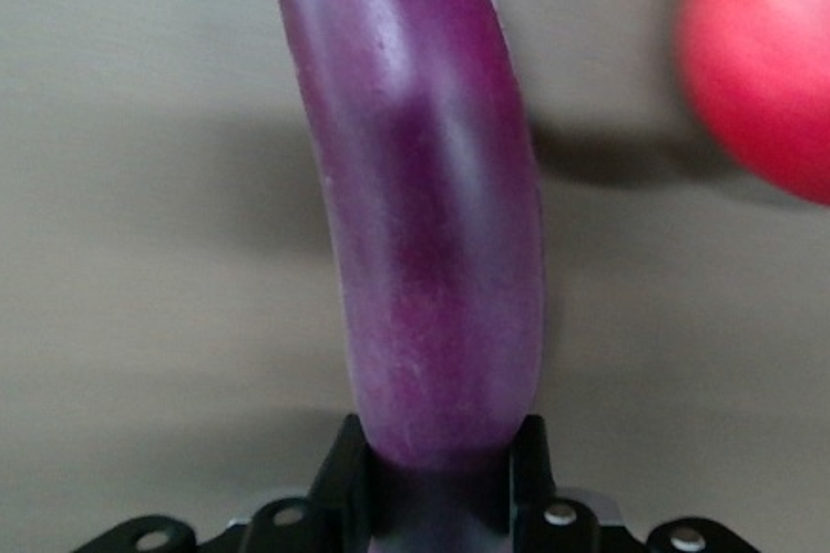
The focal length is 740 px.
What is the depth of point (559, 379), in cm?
17.1
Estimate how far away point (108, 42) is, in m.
0.148
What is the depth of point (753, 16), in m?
0.113
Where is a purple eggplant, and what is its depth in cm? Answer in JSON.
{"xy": [391, 21], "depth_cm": 10.2}
